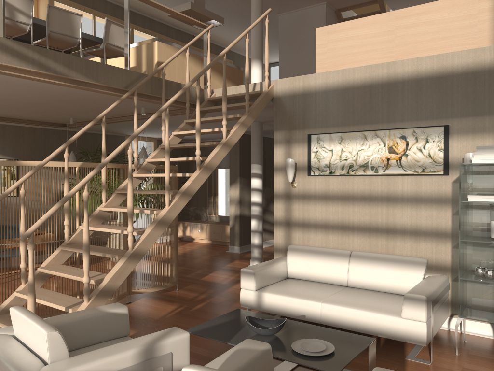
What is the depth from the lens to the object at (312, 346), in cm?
294.3
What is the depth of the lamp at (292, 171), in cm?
511.1
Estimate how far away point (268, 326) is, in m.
3.17
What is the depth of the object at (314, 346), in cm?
294.3
